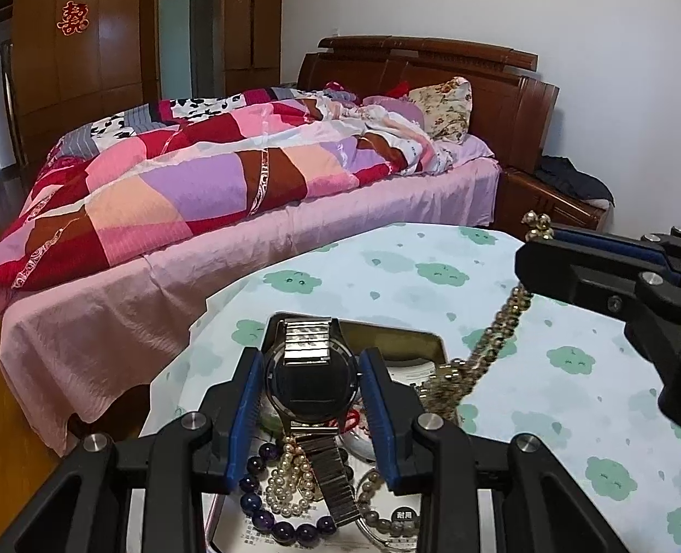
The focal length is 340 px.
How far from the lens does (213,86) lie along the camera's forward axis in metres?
2.80

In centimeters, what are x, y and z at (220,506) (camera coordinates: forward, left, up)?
(16.8, 7.3, -14.8)

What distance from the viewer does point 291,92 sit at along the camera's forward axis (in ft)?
7.02

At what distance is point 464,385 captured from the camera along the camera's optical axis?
5.40 inches

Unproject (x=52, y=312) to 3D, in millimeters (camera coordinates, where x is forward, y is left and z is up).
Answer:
(506, 593, -81)

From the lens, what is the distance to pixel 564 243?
89 mm

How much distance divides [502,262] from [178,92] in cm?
396.4

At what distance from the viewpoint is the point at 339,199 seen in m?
0.98

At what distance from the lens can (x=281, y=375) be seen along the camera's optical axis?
0.364 ft

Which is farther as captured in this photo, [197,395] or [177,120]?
[177,120]

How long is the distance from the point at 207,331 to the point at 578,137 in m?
1.88

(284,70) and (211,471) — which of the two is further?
(284,70)

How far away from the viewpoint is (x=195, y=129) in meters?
0.95

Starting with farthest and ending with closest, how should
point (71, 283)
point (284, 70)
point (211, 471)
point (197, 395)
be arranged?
point (284, 70)
point (71, 283)
point (197, 395)
point (211, 471)

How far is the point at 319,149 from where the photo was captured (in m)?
1.03

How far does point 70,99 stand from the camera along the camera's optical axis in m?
1.86

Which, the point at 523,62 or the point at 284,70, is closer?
the point at 523,62

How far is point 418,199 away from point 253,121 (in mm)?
648

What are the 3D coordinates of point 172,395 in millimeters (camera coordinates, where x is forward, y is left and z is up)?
(271, 153, -112)

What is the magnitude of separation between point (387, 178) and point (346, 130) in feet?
0.90

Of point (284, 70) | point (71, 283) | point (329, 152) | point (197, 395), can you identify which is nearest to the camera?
point (197, 395)

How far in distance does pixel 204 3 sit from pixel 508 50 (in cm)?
304.9

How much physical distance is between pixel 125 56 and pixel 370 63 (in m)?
2.12
